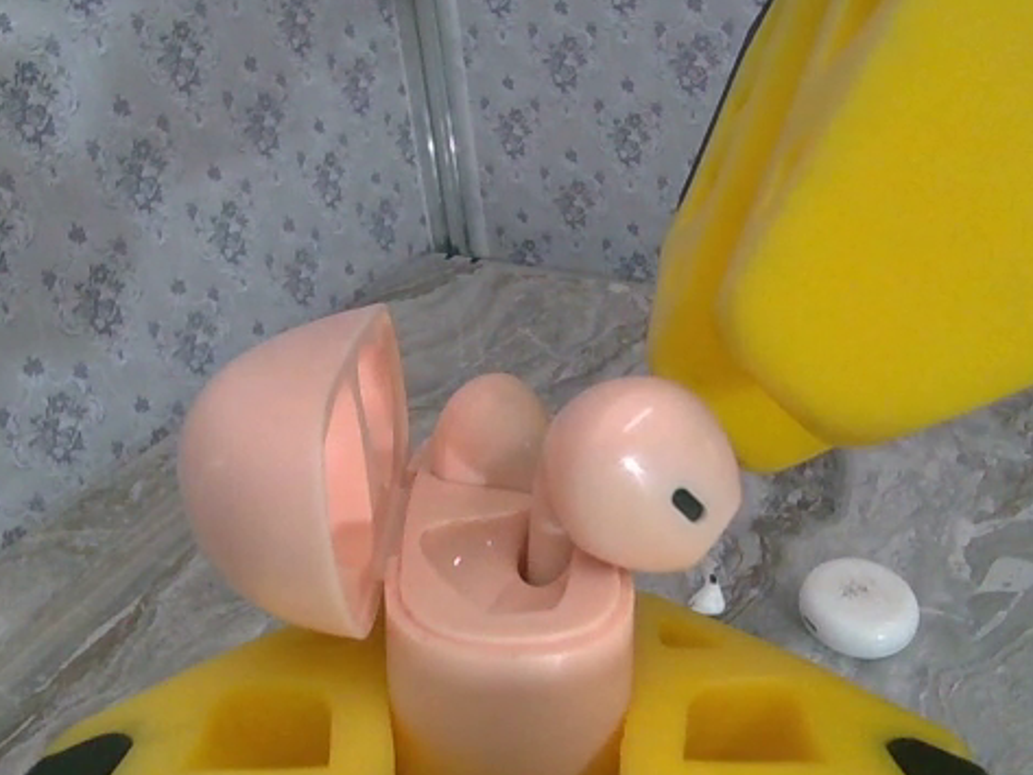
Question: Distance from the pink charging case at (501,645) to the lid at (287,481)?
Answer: 19mm

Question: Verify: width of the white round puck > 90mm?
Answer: no

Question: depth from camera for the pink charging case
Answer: 60mm

